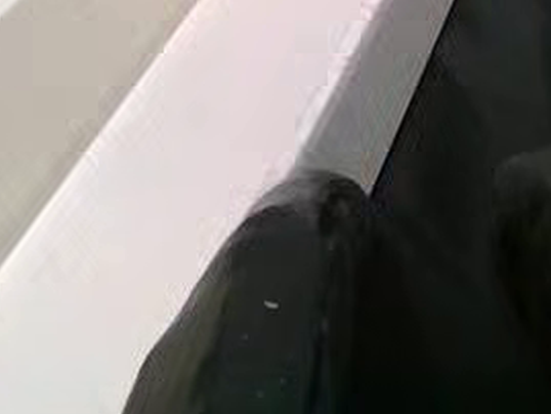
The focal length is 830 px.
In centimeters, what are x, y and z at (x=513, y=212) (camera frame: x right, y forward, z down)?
(2.6, 8.9, 0.1)

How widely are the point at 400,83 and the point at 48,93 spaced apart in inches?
2.34

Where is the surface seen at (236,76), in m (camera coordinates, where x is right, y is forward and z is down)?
(-0.007, 0.158, -0.025)

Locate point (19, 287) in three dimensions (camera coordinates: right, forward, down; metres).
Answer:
(-0.041, 0.140, 0.013)

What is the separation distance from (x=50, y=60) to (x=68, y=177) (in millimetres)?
21

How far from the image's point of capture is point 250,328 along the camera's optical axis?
6.5 centimetres

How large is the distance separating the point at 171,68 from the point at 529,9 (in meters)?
0.072

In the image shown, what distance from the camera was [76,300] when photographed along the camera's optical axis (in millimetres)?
136

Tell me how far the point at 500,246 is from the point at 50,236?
0.266 ft

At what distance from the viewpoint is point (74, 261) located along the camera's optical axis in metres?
0.140

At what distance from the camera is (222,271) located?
7.4 centimetres

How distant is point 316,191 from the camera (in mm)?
85

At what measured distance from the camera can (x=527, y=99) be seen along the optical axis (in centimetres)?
14.2

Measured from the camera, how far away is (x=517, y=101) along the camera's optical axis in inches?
5.60

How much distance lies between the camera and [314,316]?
67mm

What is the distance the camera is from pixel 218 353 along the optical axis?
64mm
